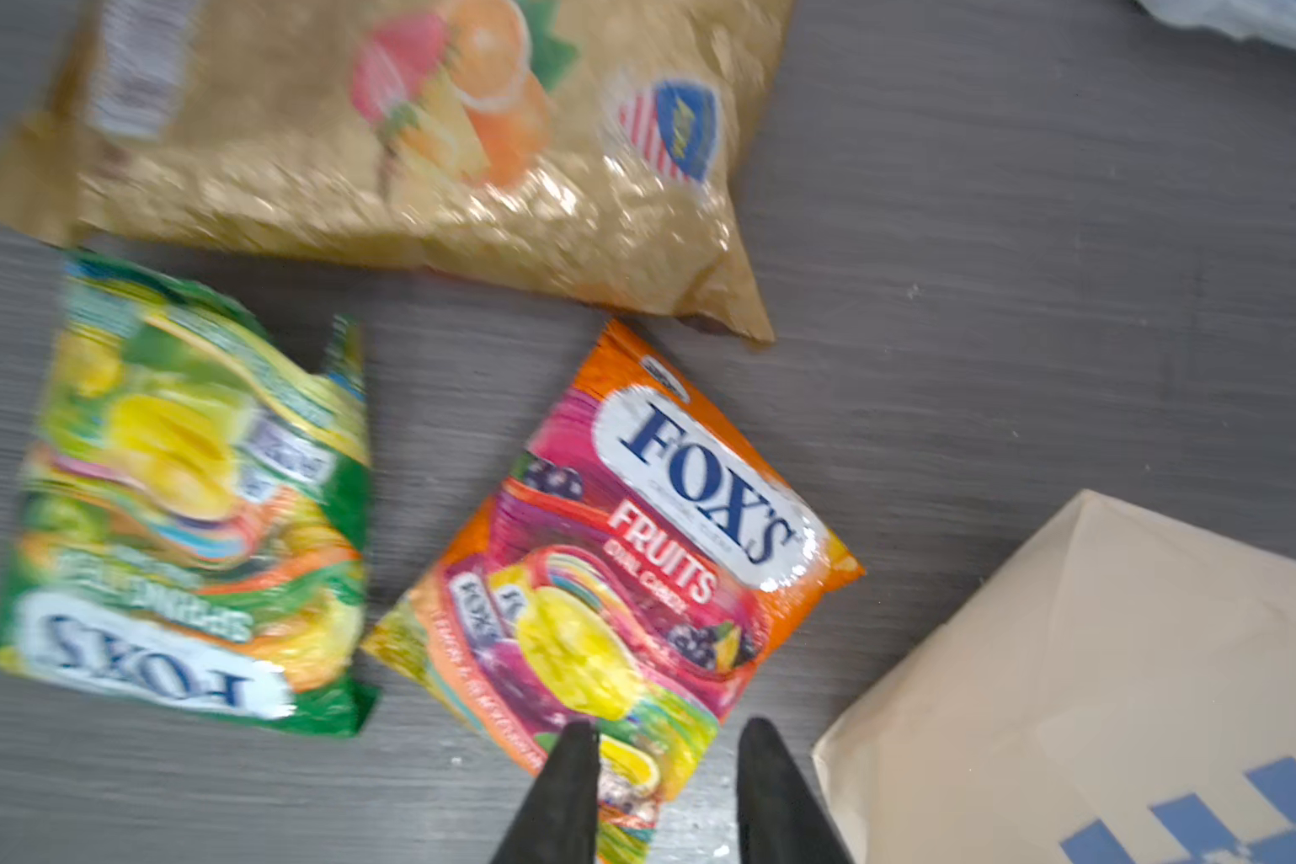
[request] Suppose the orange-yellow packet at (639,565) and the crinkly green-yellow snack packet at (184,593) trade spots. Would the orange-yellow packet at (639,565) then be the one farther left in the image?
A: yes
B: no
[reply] A
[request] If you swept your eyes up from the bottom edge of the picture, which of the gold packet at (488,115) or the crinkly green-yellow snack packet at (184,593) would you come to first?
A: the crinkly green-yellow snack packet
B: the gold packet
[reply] A
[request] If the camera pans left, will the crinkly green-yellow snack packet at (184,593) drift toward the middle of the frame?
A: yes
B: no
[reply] A
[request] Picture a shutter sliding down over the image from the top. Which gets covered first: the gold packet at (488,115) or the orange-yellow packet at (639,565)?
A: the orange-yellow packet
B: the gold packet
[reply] B
